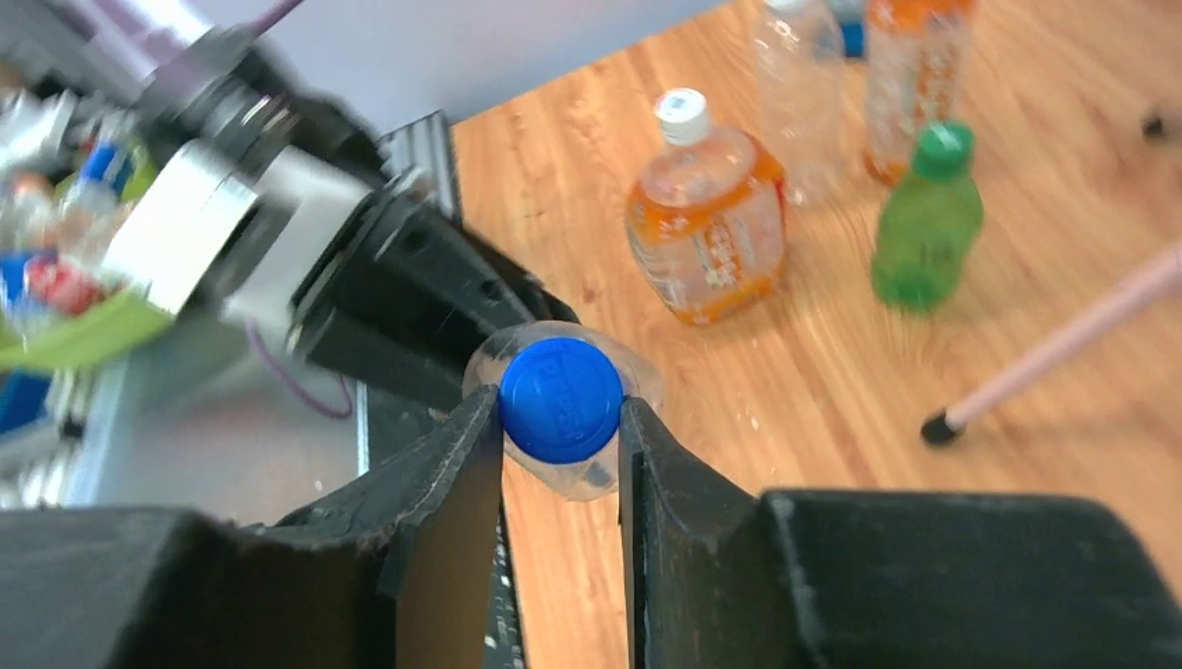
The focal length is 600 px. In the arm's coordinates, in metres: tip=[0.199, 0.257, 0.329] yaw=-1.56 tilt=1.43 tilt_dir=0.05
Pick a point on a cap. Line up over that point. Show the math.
Cap: at (559, 382)
Where the gripper would land: (561, 403)
Offset right in the image ≈ 0.005 m
Offset up in the image ≈ -0.002 m
Image right, in the arm's axes = (cos(yaw), sin(yaw)) = (cos(-1.56), sin(-1.56)) = (0.011, -1.000)
Image up, in the arm's axes = (-sin(yaw), cos(yaw)) = (1.000, 0.011)
Move = offset right × image right + offset up × image up = 0.005 × (0.011, -1.000) + (-0.002) × (1.000, 0.011) = (-0.002, -0.005) m
New position = tip + move = (0.199, 0.257) + (-0.002, -0.005) = (0.197, 0.252) m
Distance to move = √((-0.002)² + (-0.005)²) = 0.005 m
Lined up already (within 0.02 m)? 0.005 < 0.02, so yes
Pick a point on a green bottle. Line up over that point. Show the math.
Green bottle: at (933, 212)
Where the gripper would land: (561, 403)
Offset right in the image ≈ 0.169 m
Offset up in the image ≈ 0.195 m
Image right, in the arm's axes = (cos(yaw), sin(yaw)) = (cos(-1.56), sin(-1.56)) = (0.011, -1.000)
Image up, in the arm's axes = (-sin(yaw), cos(yaw)) = (1.000, 0.011)
Move = offset right × image right + offset up × image up = 0.169 × (0.011, -1.000) + 0.195 × (1.000, 0.011) = (0.197, -0.167) m
New position = tip + move = (0.199, 0.257) + (0.197, -0.167) = (0.396, 0.090) m
Distance to move = √(0.197² + (-0.167)²) = 0.258 m
Lined up already (within 0.02 m)? 0.258 ≥ 0.02, so no
